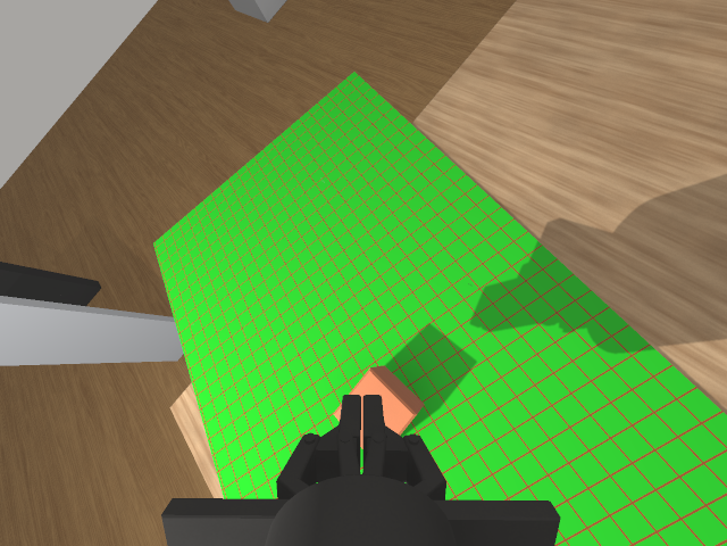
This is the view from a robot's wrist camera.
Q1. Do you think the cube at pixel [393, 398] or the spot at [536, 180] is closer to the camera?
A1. cube at pixel [393, 398]

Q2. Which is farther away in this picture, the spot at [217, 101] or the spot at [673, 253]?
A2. spot at [217, 101]

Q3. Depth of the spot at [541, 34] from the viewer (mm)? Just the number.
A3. 258

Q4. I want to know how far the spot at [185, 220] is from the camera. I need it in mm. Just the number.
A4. 352

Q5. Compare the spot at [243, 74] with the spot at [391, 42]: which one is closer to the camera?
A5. spot at [391, 42]

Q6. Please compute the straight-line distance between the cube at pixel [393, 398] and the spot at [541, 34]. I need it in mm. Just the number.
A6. 351

